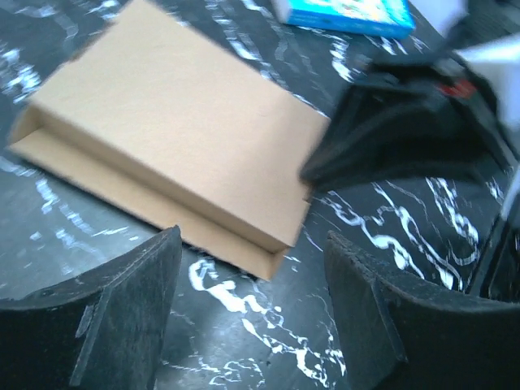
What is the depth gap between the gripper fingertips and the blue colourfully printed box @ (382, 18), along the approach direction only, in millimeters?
356

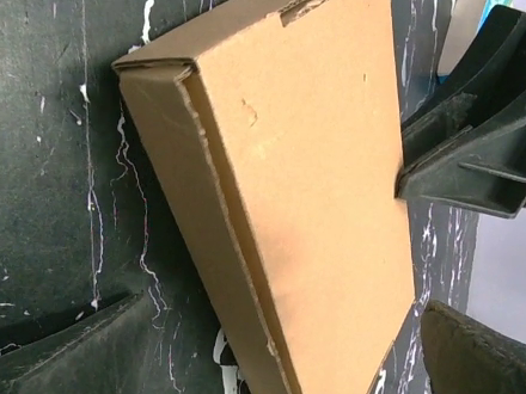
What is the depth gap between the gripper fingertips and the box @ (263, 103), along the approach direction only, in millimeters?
35

